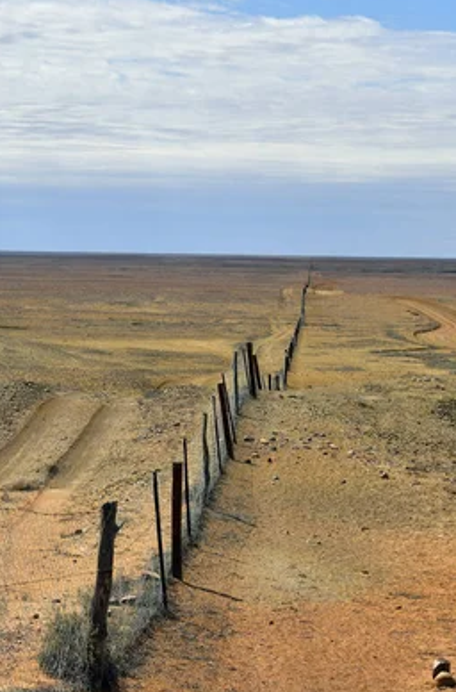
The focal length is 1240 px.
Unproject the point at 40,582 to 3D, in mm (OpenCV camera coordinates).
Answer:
(-2308, 2895, 15310)

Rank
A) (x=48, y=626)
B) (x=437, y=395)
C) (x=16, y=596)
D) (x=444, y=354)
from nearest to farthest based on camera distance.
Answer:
(x=48, y=626) < (x=16, y=596) < (x=437, y=395) < (x=444, y=354)

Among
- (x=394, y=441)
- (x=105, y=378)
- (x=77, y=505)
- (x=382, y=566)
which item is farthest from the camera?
(x=105, y=378)

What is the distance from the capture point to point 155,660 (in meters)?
12.1

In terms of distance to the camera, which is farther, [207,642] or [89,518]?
[89,518]

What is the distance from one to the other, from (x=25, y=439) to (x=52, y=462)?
2609 mm

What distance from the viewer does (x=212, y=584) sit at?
1552 cm

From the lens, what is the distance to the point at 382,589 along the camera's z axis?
1593cm

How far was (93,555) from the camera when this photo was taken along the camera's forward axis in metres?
17.2

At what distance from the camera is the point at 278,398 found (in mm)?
30814

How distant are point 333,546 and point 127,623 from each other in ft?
19.7

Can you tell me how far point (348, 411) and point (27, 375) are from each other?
44.9 feet

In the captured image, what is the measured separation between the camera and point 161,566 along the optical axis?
45.5 feet

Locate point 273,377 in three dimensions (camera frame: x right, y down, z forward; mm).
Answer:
(1397, 958, 38150)

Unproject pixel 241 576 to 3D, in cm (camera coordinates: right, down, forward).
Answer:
(17, 296, 1605)

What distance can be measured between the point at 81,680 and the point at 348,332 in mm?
53629

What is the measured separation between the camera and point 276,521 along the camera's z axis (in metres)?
19.5

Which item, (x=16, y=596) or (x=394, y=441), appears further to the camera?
(x=394, y=441)

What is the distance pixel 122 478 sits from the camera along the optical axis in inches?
899

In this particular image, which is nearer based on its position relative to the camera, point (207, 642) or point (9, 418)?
point (207, 642)

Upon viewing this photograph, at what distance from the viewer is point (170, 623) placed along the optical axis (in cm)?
1338

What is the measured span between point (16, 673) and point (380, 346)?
4568 centimetres

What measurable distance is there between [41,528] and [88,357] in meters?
28.4
